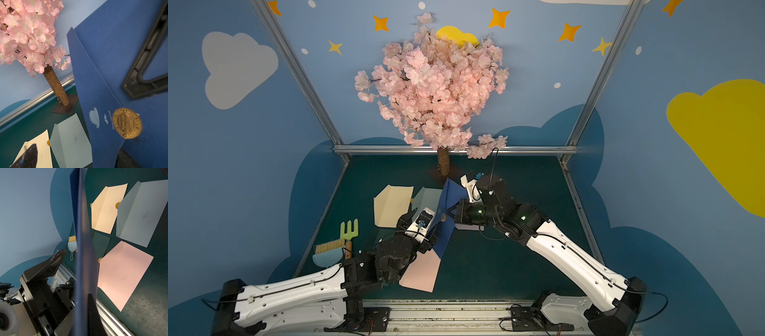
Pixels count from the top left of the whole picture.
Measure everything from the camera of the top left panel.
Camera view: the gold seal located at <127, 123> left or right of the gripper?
right

